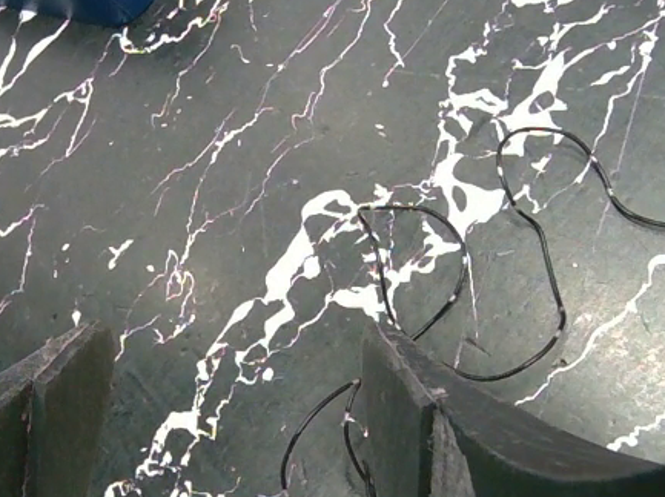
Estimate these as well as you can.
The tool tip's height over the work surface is 99 mm.
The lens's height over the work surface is 230 mm.
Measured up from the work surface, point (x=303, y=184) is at 0 mm.
